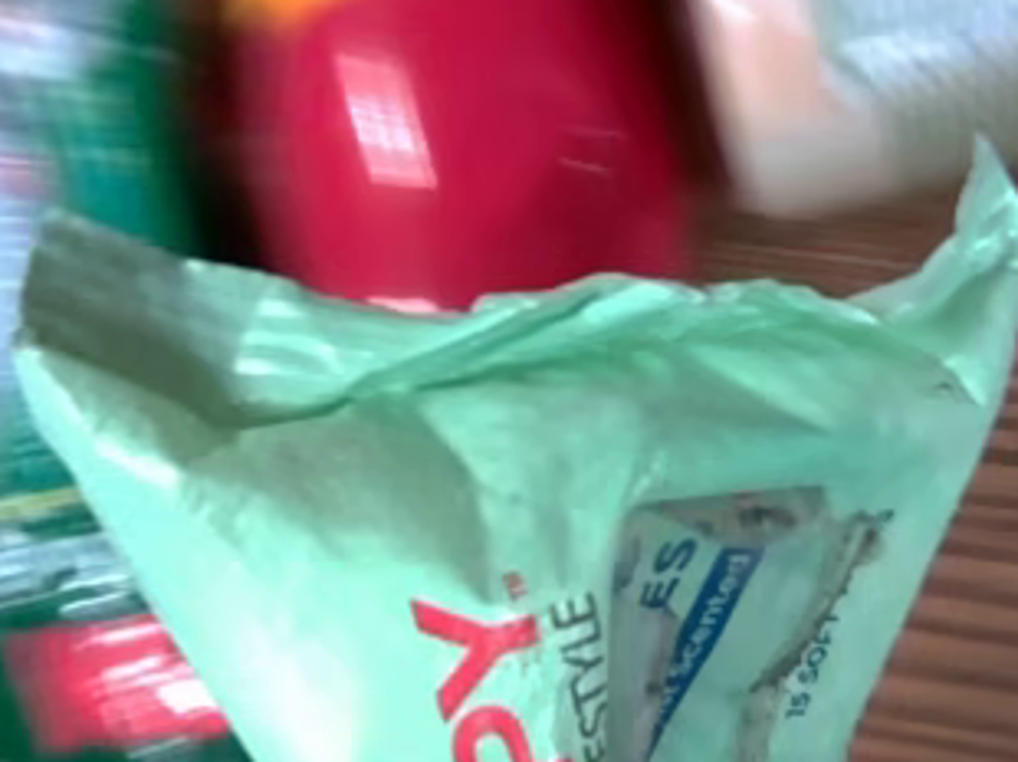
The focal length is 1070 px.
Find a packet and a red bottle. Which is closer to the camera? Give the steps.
Packet: at (559, 510), depth ≈ 7.2 cm
Red bottle: at (458, 129), depth ≈ 13.9 cm
Comparison: 7.2 < 13.9
Closer to the camera: packet
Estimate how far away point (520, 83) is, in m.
0.138
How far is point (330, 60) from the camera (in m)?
0.141
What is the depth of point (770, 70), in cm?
12.8
